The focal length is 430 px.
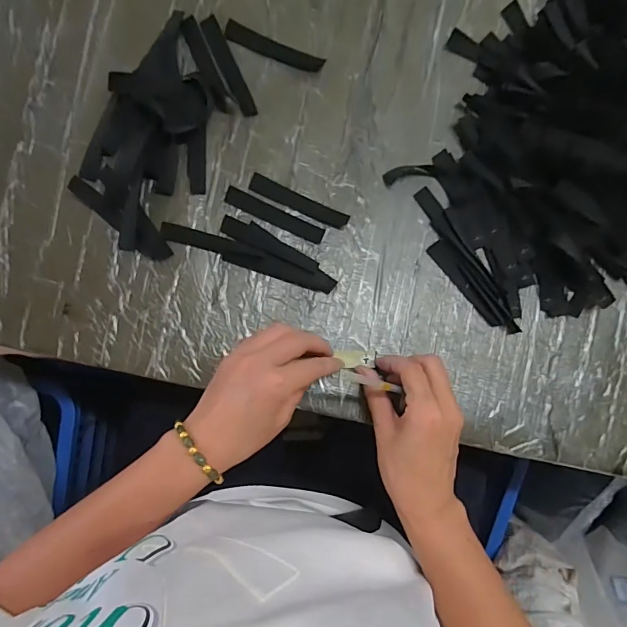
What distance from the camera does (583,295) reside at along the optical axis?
404 mm

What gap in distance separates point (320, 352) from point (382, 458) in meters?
0.10

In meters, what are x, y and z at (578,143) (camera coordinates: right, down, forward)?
(0.224, -0.141, 0.404)

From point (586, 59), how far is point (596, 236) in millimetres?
152

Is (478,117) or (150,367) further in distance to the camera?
(478,117)

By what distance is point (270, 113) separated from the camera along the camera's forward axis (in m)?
0.41

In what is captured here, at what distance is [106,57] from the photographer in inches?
15.62

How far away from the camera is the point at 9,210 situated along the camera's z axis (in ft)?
1.20

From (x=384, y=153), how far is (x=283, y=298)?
0.16 metres

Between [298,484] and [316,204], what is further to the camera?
[298,484]

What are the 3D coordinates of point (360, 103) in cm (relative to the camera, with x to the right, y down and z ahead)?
(4.0, -18.5, 41.8)

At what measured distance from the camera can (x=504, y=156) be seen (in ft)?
1.34

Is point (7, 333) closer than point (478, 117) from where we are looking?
Yes

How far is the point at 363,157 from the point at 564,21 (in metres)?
0.21

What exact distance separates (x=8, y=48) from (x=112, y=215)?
16.7 centimetres

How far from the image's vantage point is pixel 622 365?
408 millimetres

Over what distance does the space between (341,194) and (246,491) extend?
291 mm

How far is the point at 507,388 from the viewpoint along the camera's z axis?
394 mm

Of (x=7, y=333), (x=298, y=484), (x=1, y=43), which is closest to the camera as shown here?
(x=7, y=333)

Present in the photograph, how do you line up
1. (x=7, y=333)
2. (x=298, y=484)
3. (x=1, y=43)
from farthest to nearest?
(x=298, y=484)
(x=1, y=43)
(x=7, y=333)

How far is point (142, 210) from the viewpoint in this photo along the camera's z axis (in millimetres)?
377

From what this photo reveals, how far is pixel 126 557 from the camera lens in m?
0.21

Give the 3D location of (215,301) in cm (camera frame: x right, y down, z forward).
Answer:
(-8.6, -0.9, 37.6)
